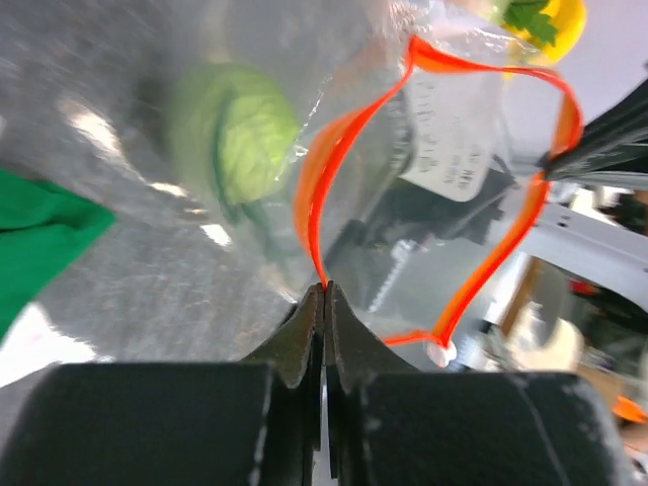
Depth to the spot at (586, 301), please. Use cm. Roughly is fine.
Approximately 390 centimetres
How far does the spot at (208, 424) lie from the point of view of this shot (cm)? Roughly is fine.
Approximately 3 centimetres
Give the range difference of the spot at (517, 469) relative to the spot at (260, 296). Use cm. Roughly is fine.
Approximately -40 centimetres
